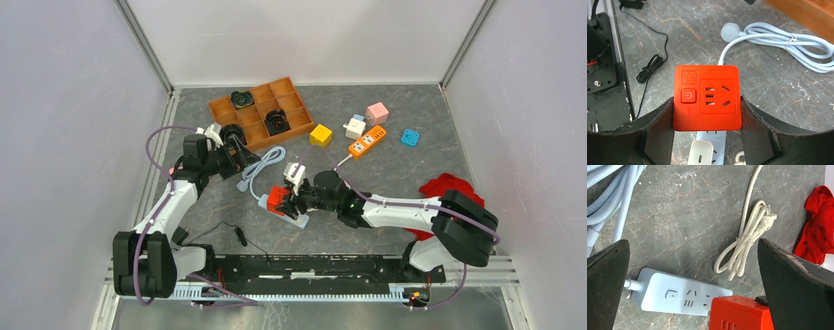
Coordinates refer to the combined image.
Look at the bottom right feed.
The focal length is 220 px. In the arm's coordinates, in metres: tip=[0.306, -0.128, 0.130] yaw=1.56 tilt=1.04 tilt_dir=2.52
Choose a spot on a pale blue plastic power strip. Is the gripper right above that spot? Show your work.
Pale blue plastic power strip: at (677, 295)
Where the gripper would land: (614, 224)
Offset right in the image ≈ 0.066 m
Offset up in the image ≈ -0.092 m
Image right, in the arm's axes = (cos(yaw), sin(yaw)) = (cos(1.56), sin(1.56)) = (0.011, 1.000)
Image up, in the arm's axes = (-sin(yaw), cos(yaw)) = (-1.000, 0.011)
Move = offset right × image right + offset up × image up = 0.066 × (0.011, 1.000) + (-0.092) × (-1.000, 0.011) = (0.093, 0.065) m
Goal = tip + move = (0.306, -0.128) + (0.093, 0.065) = (0.399, -0.063) m
Distance to move = √(0.093² + 0.065²) = 0.113 m
Lined up (within 0.02 m)? 0.113 ≥ 0.02, so no
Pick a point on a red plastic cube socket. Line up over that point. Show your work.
Red plastic cube socket: at (741, 319)
Where the gripper would land: (614, 224)
Offset right in the image ≈ 0.073 m
Offset up in the image ≈ -0.090 m
Image right, in the arm's axes = (cos(yaw), sin(yaw)) = (cos(1.56), sin(1.56)) = (0.011, 1.000)
Image up, in the arm's axes = (-sin(yaw), cos(yaw)) = (-1.000, 0.011)
Move = offset right × image right + offset up × image up = 0.073 × (0.011, 1.000) + (-0.090) × (-1.000, 0.011) = (0.091, 0.072) m
Goal = tip + move = (0.306, -0.128) + (0.091, 0.072) = (0.397, -0.056) m
Distance to move = √(0.091² + 0.072²) = 0.116 m
Lined up before the move (within 0.02 m)? 0.116 ≥ 0.02, so no
